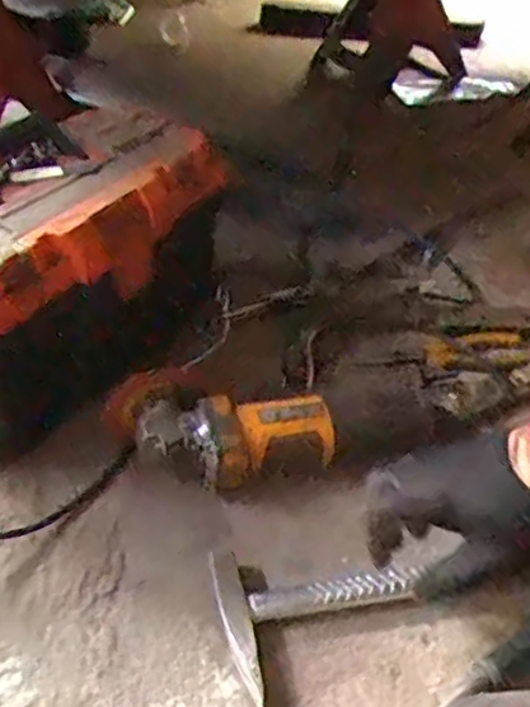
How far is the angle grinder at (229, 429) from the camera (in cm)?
65.1
